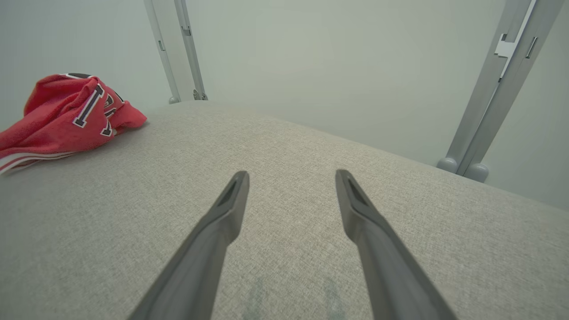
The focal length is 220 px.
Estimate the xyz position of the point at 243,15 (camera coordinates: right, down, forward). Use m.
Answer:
(-0.118, -0.413, 0.627)

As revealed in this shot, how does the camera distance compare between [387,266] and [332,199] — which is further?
[332,199]

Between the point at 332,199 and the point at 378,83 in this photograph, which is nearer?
the point at 332,199

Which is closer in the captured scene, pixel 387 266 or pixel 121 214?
pixel 387 266

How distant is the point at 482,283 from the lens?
139 mm

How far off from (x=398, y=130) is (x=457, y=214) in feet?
1.20

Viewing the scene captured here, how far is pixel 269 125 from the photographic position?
0.37 metres

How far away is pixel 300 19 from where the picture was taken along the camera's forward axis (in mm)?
535

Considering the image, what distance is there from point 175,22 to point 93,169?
29.32 inches

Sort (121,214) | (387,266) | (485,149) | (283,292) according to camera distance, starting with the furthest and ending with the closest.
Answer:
(485,149) → (121,214) → (283,292) → (387,266)

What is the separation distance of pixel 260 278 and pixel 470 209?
0.20m

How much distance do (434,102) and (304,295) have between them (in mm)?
476

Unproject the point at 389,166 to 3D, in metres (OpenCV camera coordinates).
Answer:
(0.123, 0.010, 0.258)

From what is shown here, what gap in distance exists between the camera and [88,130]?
0.28 metres

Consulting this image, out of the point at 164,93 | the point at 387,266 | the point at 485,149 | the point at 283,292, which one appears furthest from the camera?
the point at 164,93

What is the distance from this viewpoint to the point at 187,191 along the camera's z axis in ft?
0.73

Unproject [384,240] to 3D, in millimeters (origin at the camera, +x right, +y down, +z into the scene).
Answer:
(33, 27, 71)

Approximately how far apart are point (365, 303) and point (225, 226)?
0.11 meters

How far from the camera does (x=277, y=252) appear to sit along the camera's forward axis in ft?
0.53

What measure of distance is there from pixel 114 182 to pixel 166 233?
11.7 centimetres

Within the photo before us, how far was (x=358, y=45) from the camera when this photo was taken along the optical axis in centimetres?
48.3

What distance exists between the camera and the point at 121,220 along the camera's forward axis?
0.639ft

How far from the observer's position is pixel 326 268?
0.498 ft
